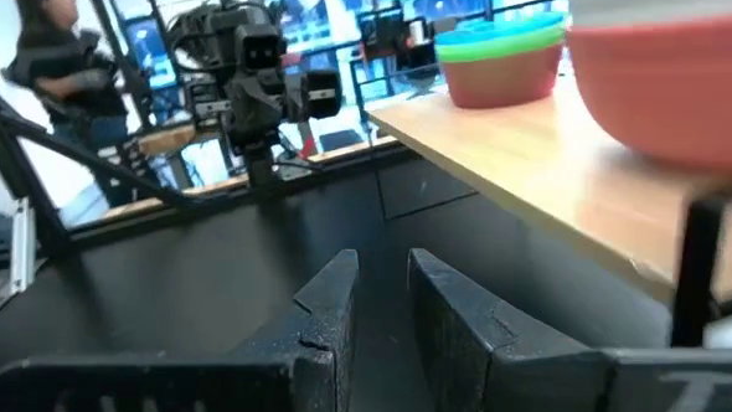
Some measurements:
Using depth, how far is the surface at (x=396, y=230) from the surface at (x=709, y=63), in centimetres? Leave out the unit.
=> 38.3
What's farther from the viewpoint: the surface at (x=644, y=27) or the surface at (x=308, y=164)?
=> surface at (x=308, y=164)
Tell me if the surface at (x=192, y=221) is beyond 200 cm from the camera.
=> No.
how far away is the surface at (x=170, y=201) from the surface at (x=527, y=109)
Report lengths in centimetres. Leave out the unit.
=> 57.2
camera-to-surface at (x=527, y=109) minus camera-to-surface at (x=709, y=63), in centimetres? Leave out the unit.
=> 20.7
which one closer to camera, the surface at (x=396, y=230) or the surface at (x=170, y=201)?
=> surface at (x=396, y=230)
